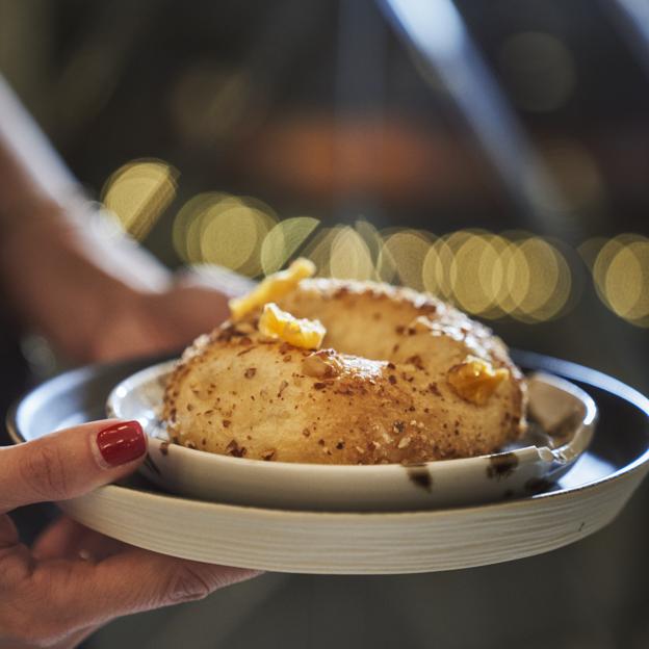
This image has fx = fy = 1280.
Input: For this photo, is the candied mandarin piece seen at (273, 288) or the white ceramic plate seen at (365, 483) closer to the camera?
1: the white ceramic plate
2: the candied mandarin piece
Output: 1
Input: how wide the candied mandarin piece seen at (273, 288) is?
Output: 0.009m
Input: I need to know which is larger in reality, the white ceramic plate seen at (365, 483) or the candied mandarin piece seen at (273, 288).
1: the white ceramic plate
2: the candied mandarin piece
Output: 1
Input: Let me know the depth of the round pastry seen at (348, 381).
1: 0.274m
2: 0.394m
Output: 2
